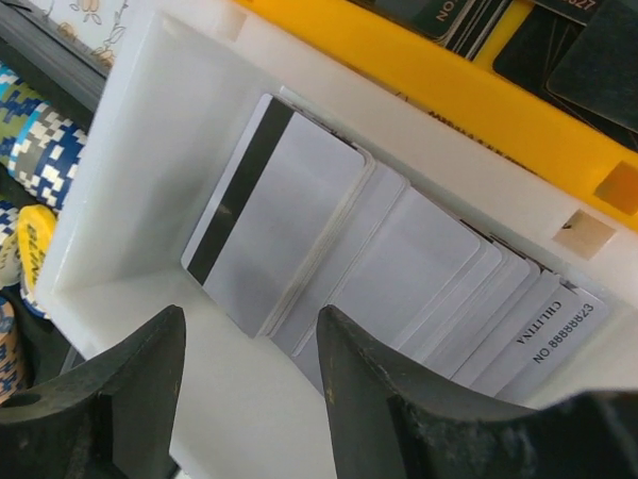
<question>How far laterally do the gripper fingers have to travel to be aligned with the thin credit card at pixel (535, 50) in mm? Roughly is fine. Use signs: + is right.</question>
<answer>87</answer>
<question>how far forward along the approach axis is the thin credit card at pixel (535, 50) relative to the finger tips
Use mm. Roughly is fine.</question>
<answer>57</answer>
